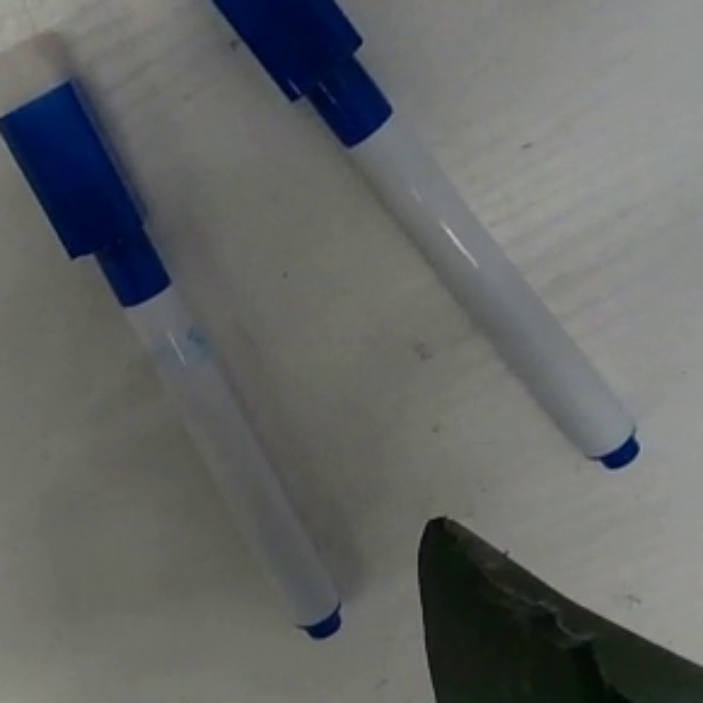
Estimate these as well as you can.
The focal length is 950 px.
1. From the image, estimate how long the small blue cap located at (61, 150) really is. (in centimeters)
About 3.3 centimeters.
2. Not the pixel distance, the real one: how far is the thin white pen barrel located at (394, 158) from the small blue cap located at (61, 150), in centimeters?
Around 5.0 centimeters.
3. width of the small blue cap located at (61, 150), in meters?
0.012 meters, roughly.
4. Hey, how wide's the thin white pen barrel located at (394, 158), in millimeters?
10 millimeters wide.
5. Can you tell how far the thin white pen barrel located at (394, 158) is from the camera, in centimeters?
Somewhere near 14.5 centimeters.
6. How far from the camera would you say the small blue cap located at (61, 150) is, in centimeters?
Close to 13.0 centimeters.
